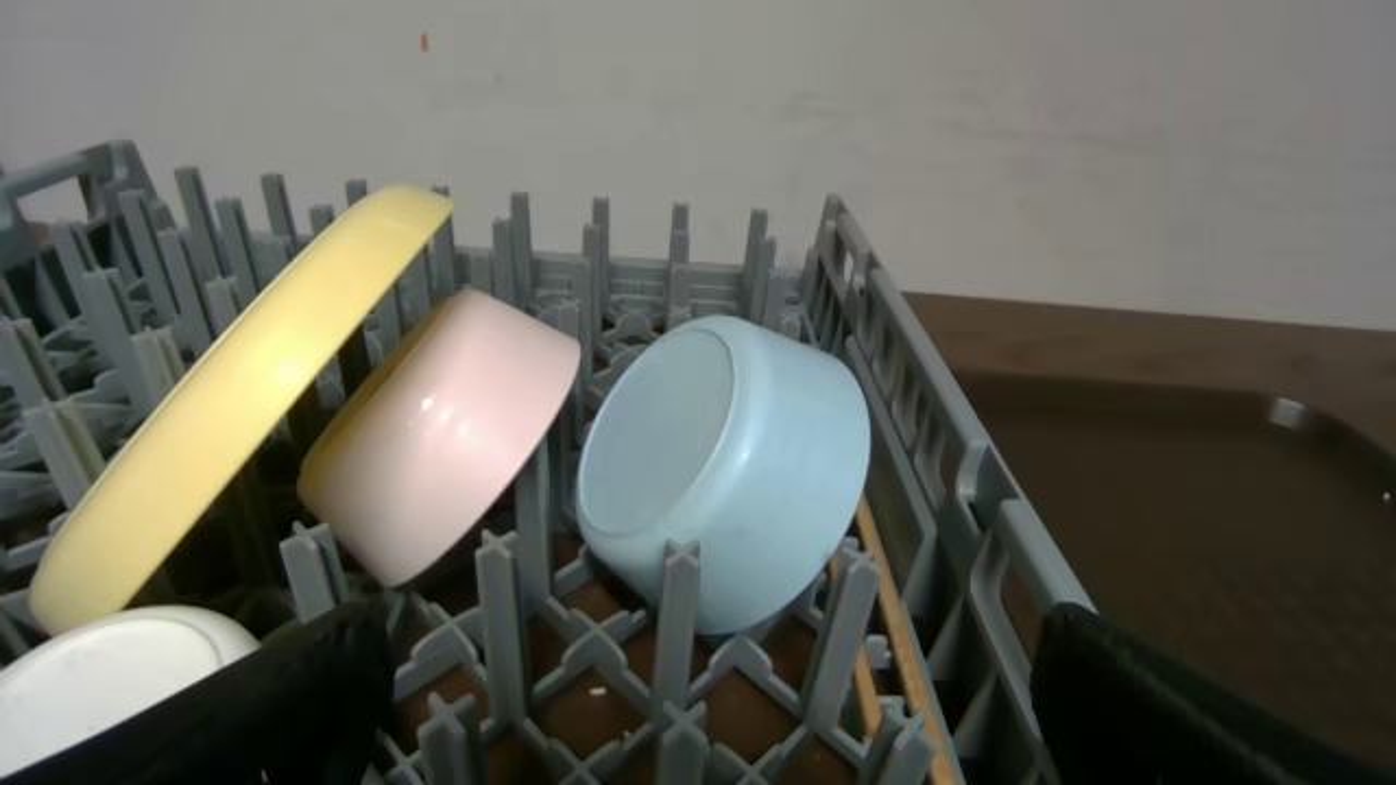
est. length of the plate (cm) = 15
the cup/the blue bowl farther from lens = blue bowl
camera-to-plate distance (cm) = 16
